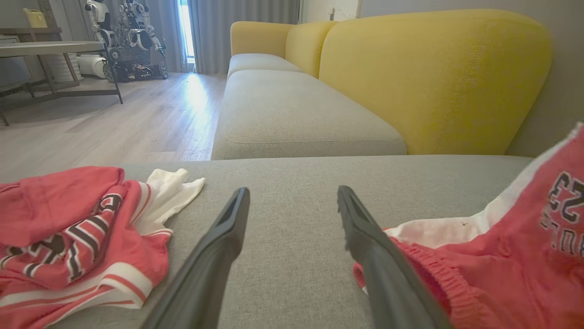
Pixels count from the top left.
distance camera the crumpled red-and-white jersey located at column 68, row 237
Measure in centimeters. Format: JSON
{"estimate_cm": 18.3}
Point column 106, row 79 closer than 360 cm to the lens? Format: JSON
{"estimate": true}
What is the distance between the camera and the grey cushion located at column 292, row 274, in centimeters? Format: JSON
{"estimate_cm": 20.4}
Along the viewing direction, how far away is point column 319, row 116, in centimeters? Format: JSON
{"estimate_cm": 66.7}
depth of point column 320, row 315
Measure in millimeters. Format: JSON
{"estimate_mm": 177}
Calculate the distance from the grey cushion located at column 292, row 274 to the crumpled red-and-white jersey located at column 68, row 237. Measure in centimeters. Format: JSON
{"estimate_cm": 19.8}
